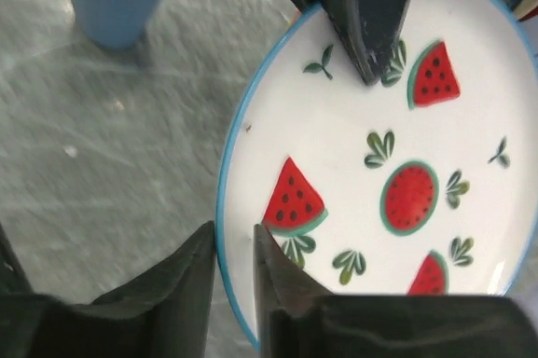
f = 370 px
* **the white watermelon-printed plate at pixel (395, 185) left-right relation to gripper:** right
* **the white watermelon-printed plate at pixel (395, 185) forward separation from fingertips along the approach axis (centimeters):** 4.1
